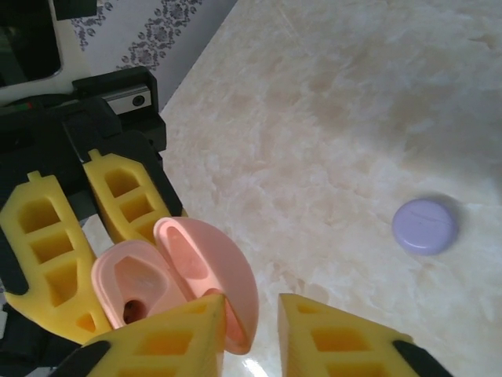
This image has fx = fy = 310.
gripper-frame vertical shift to the lid at (x=208, y=267) (inches; count down as positive) = -0.4
fingertip-to-lid at (x=208, y=267) lateral offset (inches; count right as positive) = -0.5
the lid at (x=208, y=267) depth (from camera) (inches) = 3.7
